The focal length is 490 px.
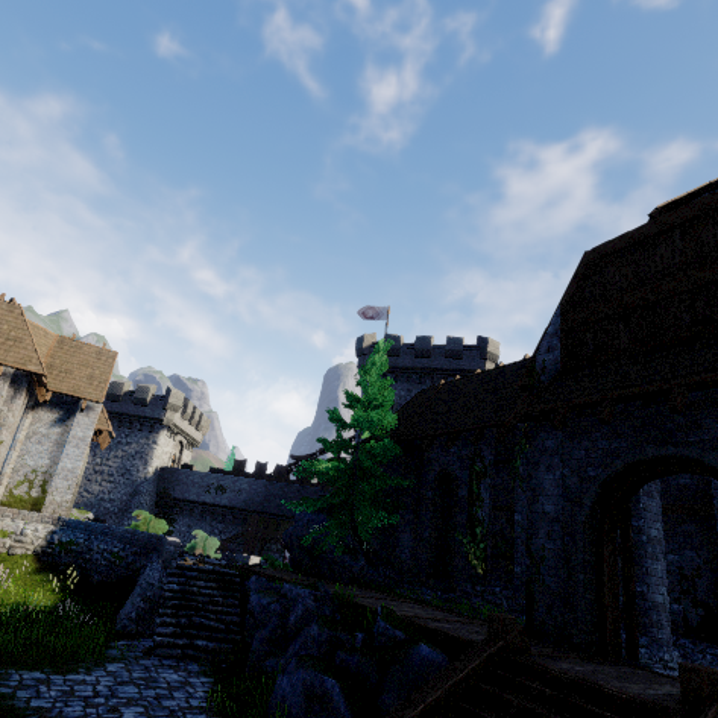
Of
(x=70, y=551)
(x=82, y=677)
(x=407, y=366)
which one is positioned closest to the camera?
(x=82, y=677)

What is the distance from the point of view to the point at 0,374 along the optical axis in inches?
716

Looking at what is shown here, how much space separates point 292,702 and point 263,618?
4.28 m

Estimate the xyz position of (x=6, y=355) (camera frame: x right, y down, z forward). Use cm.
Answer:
(-1429, -8, 1880)

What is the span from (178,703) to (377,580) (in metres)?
10.2

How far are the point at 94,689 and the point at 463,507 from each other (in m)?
12.3

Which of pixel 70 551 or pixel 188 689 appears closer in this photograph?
pixel 188 689

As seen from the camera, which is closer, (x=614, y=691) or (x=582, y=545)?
(x=614, y=691)

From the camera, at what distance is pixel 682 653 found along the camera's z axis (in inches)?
599

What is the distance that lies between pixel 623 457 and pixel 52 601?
55.8 feet

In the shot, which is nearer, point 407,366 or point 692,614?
point 692,614

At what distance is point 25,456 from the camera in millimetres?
20928

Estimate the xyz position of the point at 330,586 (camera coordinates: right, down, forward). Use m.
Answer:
(-0.95, 7.10, 14.99)

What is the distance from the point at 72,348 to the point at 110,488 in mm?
21552

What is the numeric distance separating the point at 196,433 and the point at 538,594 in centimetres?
4524

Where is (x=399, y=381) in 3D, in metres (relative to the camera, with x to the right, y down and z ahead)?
(3.26, 1.99, 40.80)

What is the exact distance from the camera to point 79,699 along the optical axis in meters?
8.44

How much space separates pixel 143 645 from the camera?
1254 centimetres

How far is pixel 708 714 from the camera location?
5.57m

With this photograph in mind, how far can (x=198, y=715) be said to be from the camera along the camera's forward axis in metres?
8.66

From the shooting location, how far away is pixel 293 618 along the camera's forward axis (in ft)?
36.2

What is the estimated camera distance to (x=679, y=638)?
15.7 meters

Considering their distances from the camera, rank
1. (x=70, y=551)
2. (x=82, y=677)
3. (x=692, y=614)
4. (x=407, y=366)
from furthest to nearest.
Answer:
1. (x=407, y=366)
2. (x=70, y=551)
3. (x=692, y=614)
4. (x=82, y=677)
